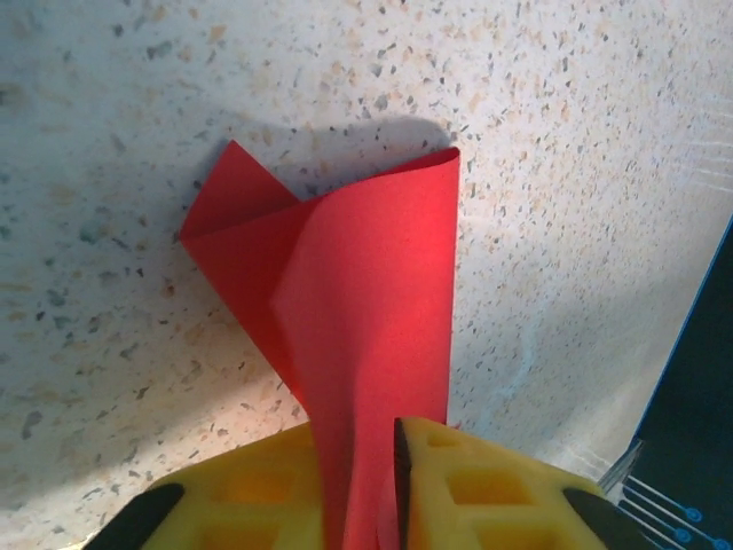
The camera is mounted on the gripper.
What's the range from the camera to the paper at (367, 298), in m? Answer in a sentence.
Answer: It's 0.113m away.
Judging by depth only, is the point at (475, 199) nearer to the viewer than the point at (639, 353)? Yes or no?
Answer: yes
So how far is the point at (639, 353) from the paper at (367, 298), in m? Tell me briefly.
Answer: Around 0.397m, point to point.
depth of the point at (598, 430) relative to the point at (388, 94), how much more
Report lengths in m. Tell me briefly.
Answer: Around 0.305m deeper.
How far is the point at (164, 131) from the point at (475, 199), in m? Tell me briefly.
Answer: Roughly 0.095m in a straight line.
Distance of the point at (482, 395) from the lens, in m? Tell me briefly.
Answer: Estimated at 0.197m.
Identify the one closer to the camera: the point at (600, 190) or the point at (164, 131). Answer in a sentence.
Answer: I'd say the point at (164, 131).
